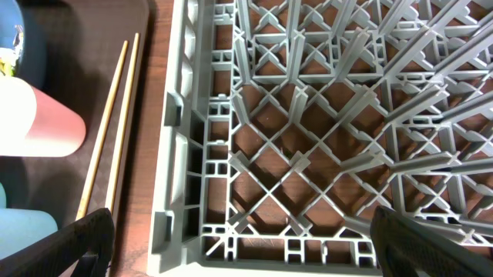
**Question:** How far away from the fingertips is the large dark blue bowl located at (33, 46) in inches? Reply in plain English.
**Answer:** That's about 13.8 inches.

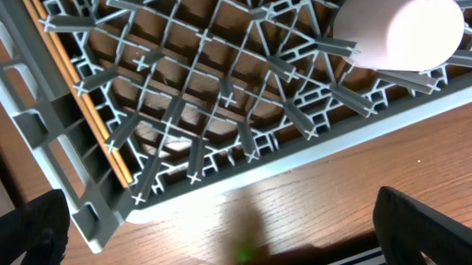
**Question:** How far away from the fingertips is the white cup located at (404, 24) in inches? Reply in plain English.
**Answer:** That's about 7.8 inches.

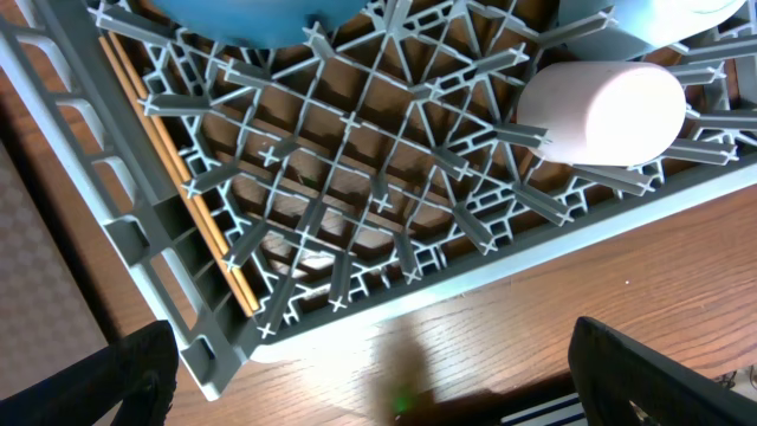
**Question:** How far away from the fingertips is the white cup located at (608, 105) in inches? Reply in plain English.
**Answer:** That's about 7.9 inches.

